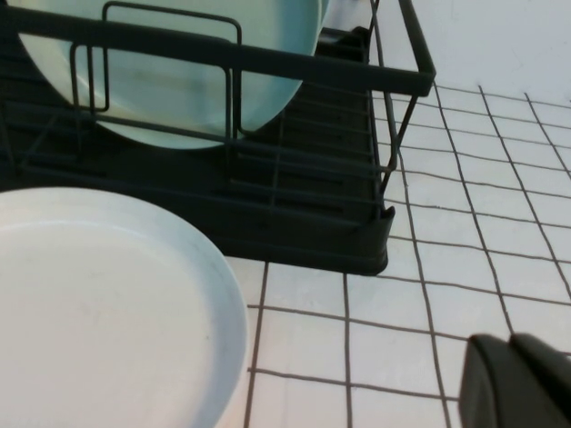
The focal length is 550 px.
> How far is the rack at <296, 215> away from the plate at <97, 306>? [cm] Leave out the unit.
12.0
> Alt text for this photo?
A black dish rack holding a plate stands on a white tiled surface, with another plate lying nearby.
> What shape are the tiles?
The tiles are square.
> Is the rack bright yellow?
No, it's black.
